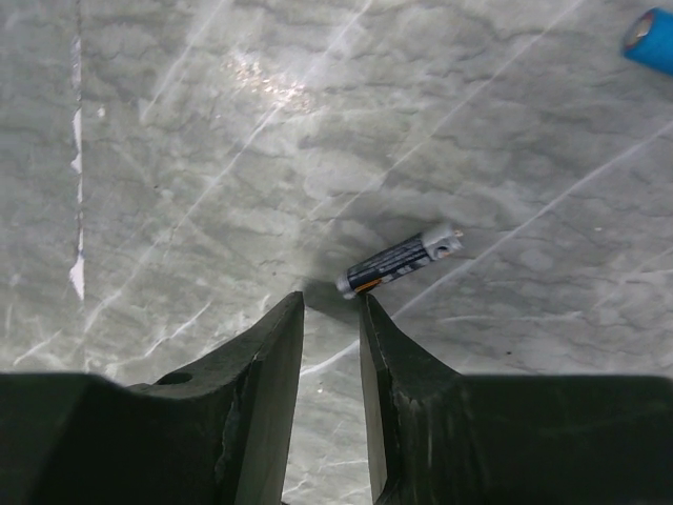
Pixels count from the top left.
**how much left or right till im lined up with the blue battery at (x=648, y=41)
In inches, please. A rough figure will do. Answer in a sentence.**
The sideways correction needed to align the end effector with the blue battery at (x=648, y=41) is 3 in to the right.

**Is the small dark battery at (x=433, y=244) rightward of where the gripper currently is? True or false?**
True.

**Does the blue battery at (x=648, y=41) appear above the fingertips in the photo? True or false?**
True.

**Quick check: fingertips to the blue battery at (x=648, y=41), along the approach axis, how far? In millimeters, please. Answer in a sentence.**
Along the tool axis, the blue battery at (x=648, y=41) sits beyond the tool tip by 9 mm.

